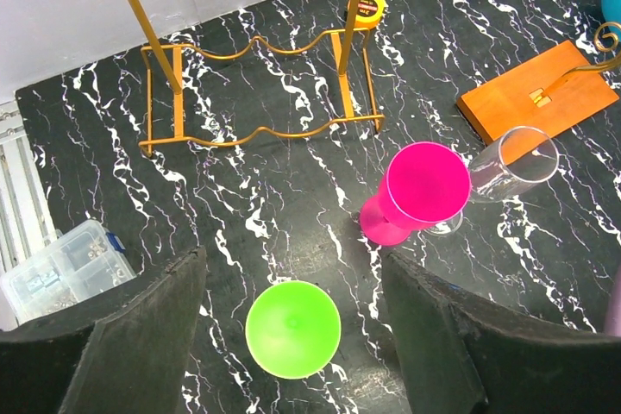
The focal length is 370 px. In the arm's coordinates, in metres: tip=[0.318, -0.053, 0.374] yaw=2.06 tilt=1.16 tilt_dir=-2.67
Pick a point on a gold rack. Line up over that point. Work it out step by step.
Gold rack: pixel (341, 55)
Going straight down, the gripper lands at: (287, 290)
Offset right in the picture ≈ 0.068 m
Offset up in the picture ≈ 0.308 m
Picture right, in the arm's axes = (cos(yaw), sin(yaw)) = (cos(2.06), sin(2.06)) = (-0.470, 0.883)
Picture up, in the arm's axes = (-sin(yaw), cos(yaw)) = (-0.883, -0.470)
Move = offset right * picture right + offset up * picture up = 0.068 * (-0.470, 0.883) + 0.308 * (-0.883, -0.470) = (-0.304, -0.085) m
Goal = tip + move = (0.318, -0.053) + (-0.304, -0.085) = (0.014, -0.138) m
Distance to move = sqrt((-0.304)^2 + (-0.085)^2) = 0.316 m
Lined up to begin with (within 0.02 m)? 0.316 >= 0.02, so no
